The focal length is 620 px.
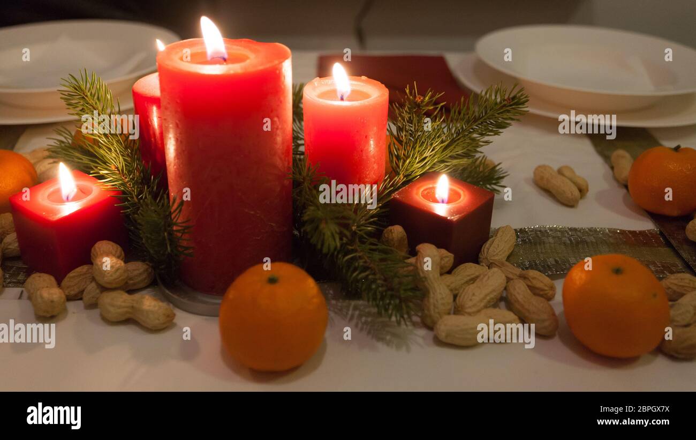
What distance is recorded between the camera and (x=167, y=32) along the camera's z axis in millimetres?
974

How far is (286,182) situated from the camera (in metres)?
0.51

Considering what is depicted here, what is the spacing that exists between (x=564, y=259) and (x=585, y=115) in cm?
35

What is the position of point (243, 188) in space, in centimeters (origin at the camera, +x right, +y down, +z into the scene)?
(-8, -2, 49)

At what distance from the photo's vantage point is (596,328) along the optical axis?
457mm

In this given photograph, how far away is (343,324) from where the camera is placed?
0.51 meters

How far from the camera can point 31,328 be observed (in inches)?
19.6

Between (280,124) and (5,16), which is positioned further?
(5,16)

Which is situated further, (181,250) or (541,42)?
(541,42)

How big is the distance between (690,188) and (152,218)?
21.0 inches

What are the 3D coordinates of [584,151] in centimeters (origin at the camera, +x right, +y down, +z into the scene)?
(32, -9, 84)

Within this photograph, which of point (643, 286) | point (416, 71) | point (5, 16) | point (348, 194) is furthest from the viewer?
point (5, 16)

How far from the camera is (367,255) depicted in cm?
50

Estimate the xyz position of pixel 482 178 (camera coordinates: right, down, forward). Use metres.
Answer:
(0.14, -0.04, 0.67)

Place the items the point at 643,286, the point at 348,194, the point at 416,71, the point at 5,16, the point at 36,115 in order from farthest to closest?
the point at 5,16 > the point at 416,71 > the point at 36,115 > the point at 348,194 > the point at 643,286

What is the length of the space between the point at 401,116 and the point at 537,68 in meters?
0.50

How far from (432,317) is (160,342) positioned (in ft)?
0.71

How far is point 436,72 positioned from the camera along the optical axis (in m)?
1.02

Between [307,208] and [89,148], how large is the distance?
0.75ft

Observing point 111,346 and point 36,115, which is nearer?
point 111,346

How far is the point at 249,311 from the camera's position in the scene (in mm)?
433

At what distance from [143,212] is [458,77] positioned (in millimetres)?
625

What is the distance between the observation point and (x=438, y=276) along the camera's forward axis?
51 cm
